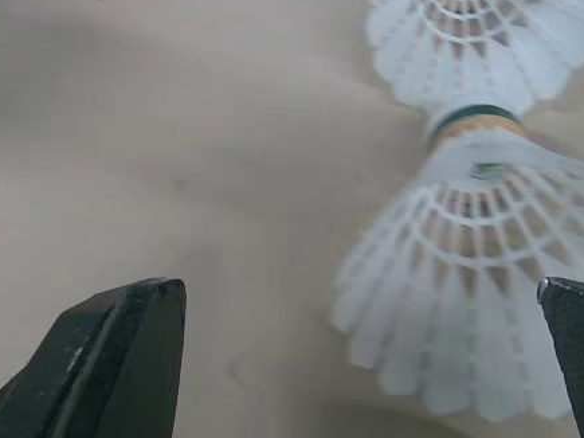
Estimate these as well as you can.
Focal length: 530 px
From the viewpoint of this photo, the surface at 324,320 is 13 cm away.
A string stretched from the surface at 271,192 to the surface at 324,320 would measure 4 cm.
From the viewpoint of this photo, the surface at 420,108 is 17 cm away.
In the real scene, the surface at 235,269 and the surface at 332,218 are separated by 3 cm, point to point.
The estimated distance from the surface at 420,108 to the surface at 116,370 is 14 cm.
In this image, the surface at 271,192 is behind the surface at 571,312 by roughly 7 cm.
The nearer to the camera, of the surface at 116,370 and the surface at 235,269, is the surface at 116,370.
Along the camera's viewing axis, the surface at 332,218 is 15 cm out.
